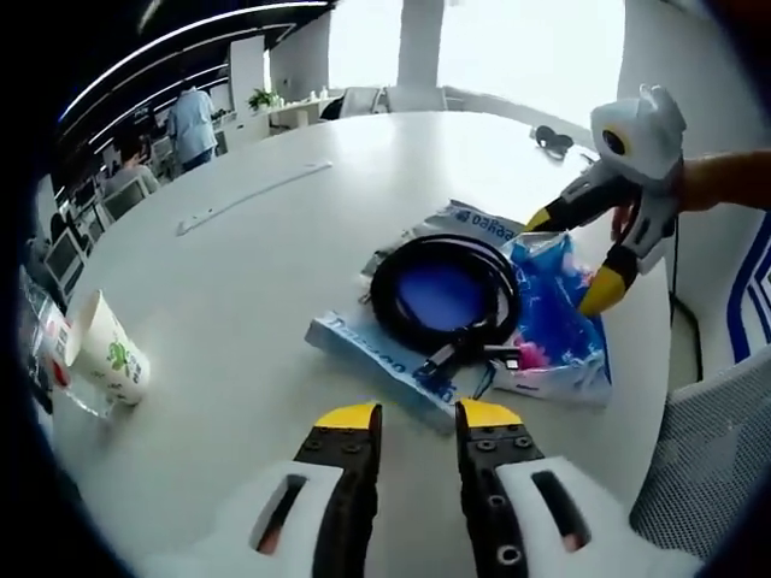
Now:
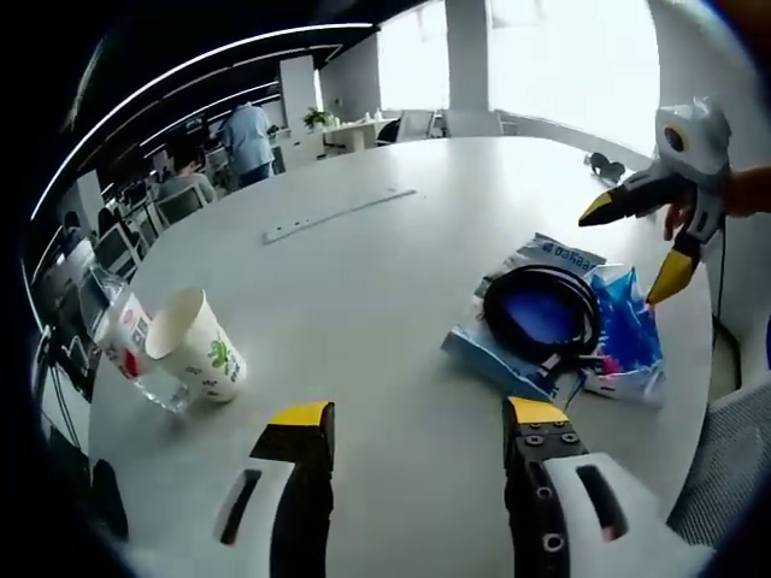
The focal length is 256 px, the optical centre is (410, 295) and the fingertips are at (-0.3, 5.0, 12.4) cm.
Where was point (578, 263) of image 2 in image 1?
[499, 232]
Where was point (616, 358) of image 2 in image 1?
[540, 346]
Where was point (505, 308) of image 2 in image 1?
[398, 288]
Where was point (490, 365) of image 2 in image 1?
[361, 360]
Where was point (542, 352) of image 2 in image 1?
[436, 341]
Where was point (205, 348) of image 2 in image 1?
[104, 352]
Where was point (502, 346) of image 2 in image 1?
[389, 334]
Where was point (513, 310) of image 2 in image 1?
[408, 289]
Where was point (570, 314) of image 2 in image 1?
[480, 292]
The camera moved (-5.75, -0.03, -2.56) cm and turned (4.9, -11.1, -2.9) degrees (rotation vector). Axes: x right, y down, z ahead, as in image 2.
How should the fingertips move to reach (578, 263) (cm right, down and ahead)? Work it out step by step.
In image 1: (499, 232)
Lens distortion: too large to triangulate
Depth by eye ≈ 25.4 cm
Right of the camera ≈ 20.0 cm
Down from the camera ≈ -3.9 cm
From the fingertips = (right, down, depth) − fingertips = (20.0, -3.9, 25.4) − (-0.3, 5.0, 12.4) = (20.3, -8.9, 13.0) cm
Between the fingers? no
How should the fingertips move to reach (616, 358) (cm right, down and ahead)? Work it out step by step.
In image 1: (540, 346)
Lens distortion: too large to triangulate
Depth by eye ≈ 15.9 cm
Right of the camera ≈ 17.4 cm
Down from the camera ≈ 5.3 cm
From the fingertips = (right, down, depth) − fingertips = (17.4, 5.3, 15.9) − (-0.3, 5.0, 12.4) = (17.7, 0.3, 3.5) cm
Between the fingers? no
